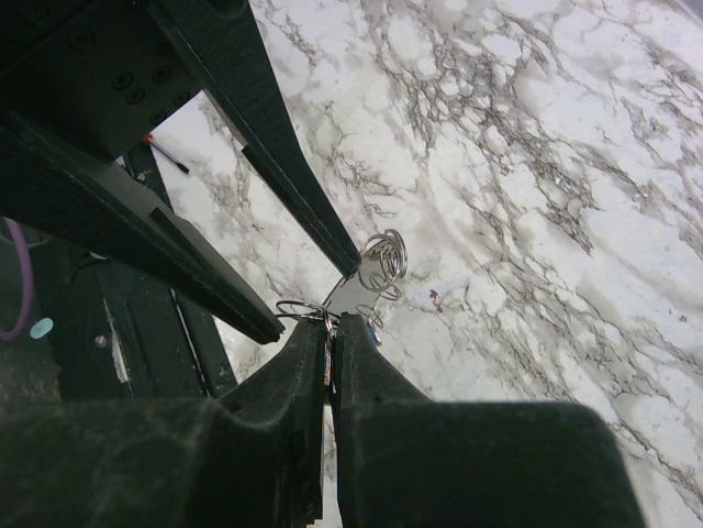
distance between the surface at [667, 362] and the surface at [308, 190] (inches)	17.2
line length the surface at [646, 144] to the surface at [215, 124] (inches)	19.9
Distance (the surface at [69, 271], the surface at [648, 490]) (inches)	20.8
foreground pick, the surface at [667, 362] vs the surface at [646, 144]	surface at [667, 362]
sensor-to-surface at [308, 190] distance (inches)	4.4
